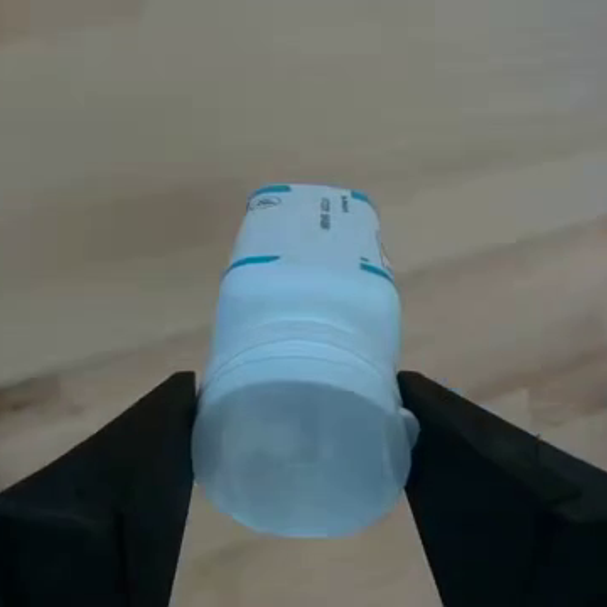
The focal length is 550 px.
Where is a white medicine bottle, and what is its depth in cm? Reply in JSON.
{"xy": [300, 304], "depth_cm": 10.1}
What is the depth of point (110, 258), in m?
0.21
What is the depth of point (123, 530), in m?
0.06
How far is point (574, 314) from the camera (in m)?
0.44
